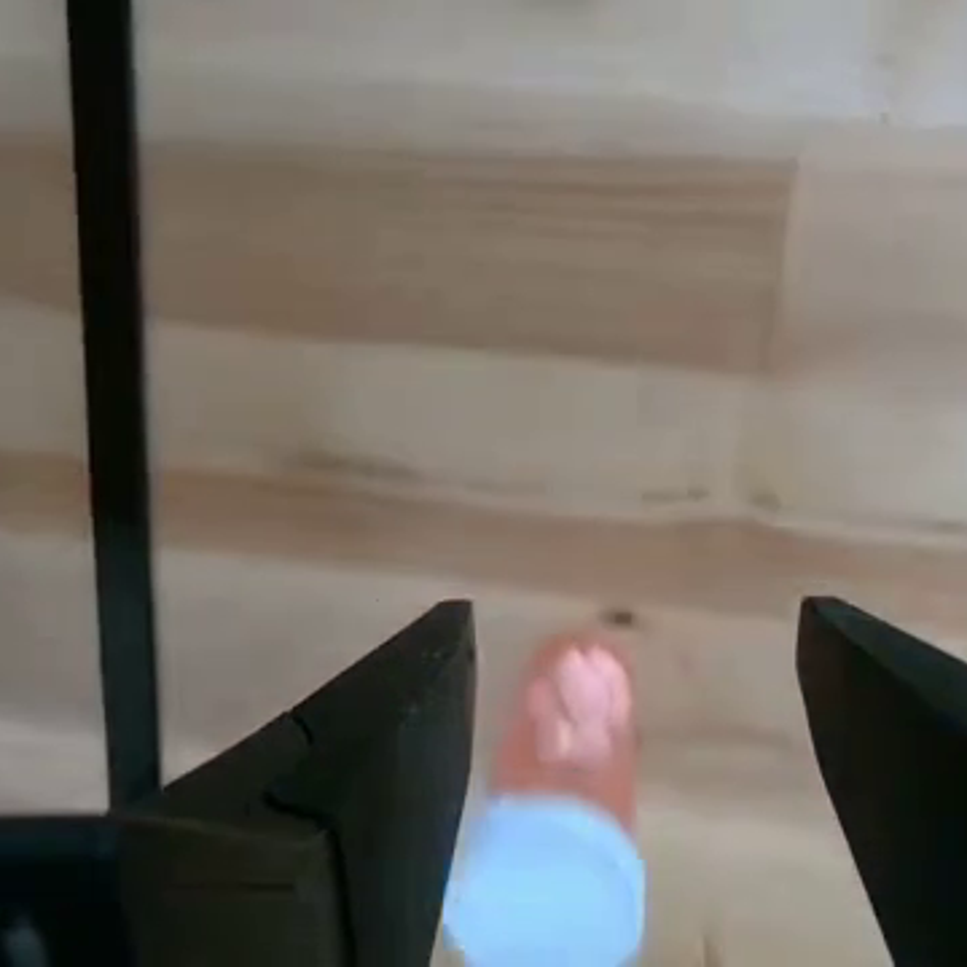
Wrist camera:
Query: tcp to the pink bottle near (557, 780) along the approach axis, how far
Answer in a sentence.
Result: The forward distance from the fingertips along the approach axis to the pink bottle near (557, 780) is 0.007 m.
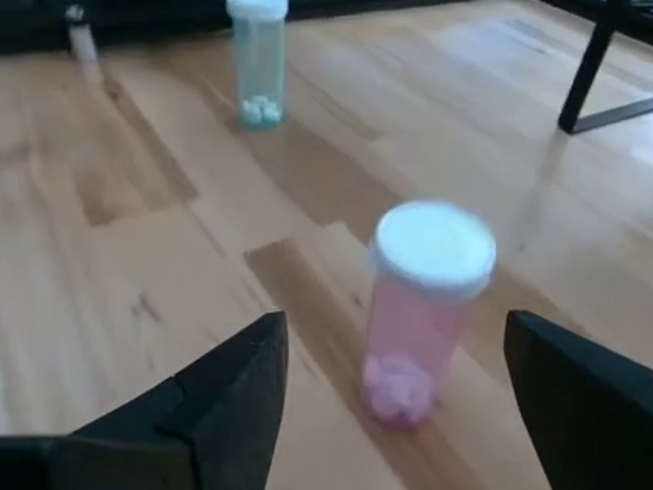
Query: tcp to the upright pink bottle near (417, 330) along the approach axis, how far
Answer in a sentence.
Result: The forward distance from the fingertips along the approach axis to the upright pink bottle near (417, 330) is 0.005 m.
